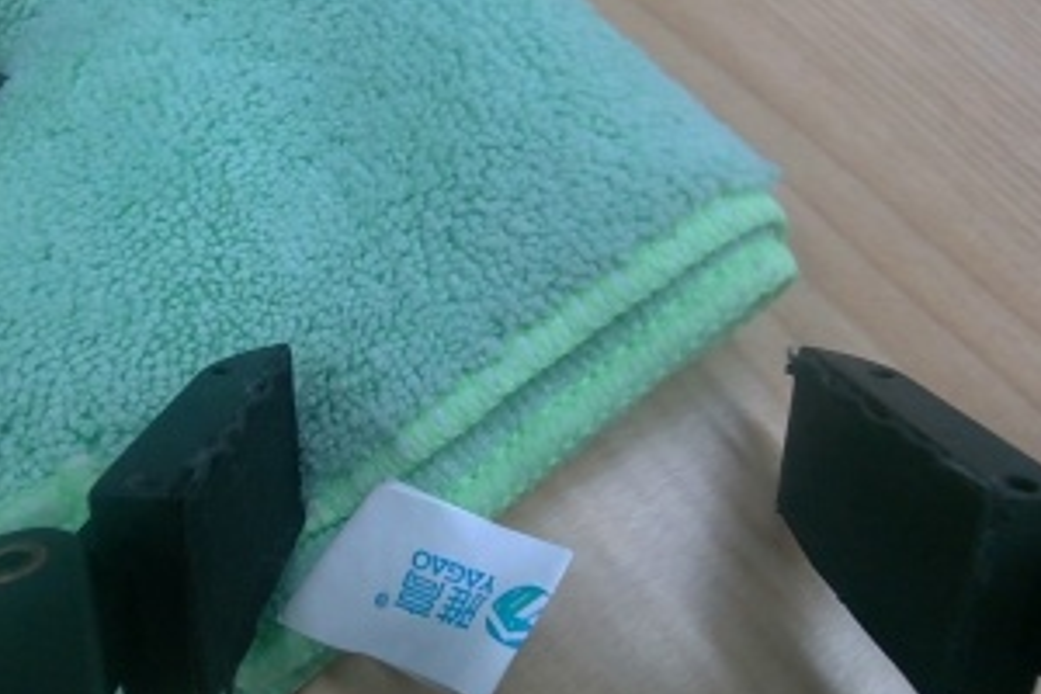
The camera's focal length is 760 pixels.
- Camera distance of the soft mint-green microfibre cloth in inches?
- Depth: 4.0 inches.
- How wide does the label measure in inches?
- Maybe 0.8 inches.
